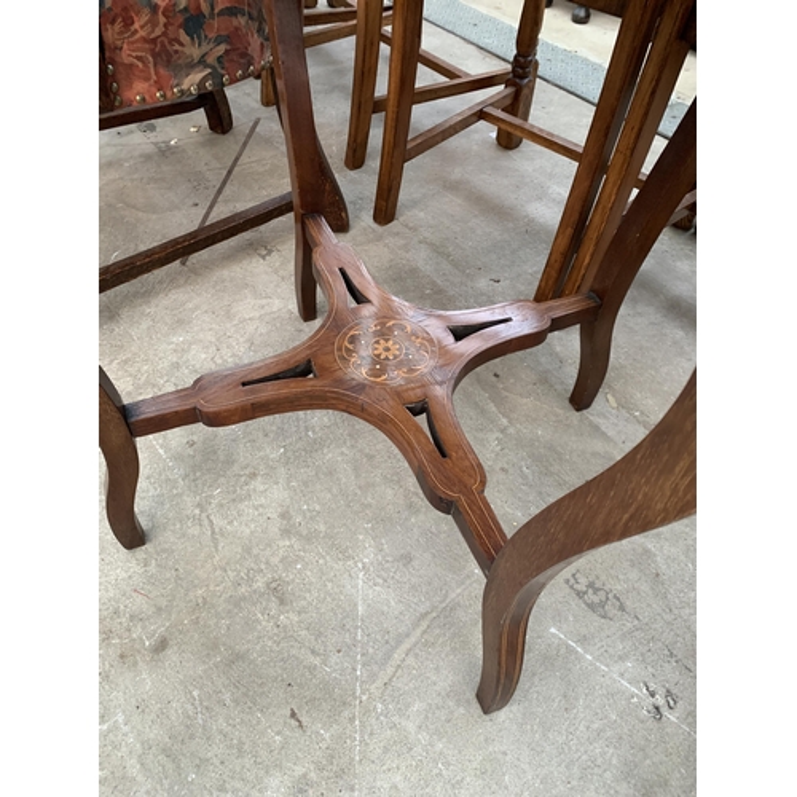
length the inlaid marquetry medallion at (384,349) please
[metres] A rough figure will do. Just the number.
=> 0.10
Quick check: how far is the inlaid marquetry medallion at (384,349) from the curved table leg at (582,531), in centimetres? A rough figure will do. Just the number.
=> 34
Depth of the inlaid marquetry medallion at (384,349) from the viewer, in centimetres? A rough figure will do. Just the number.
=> 88
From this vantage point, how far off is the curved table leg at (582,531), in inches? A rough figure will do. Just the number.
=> 24
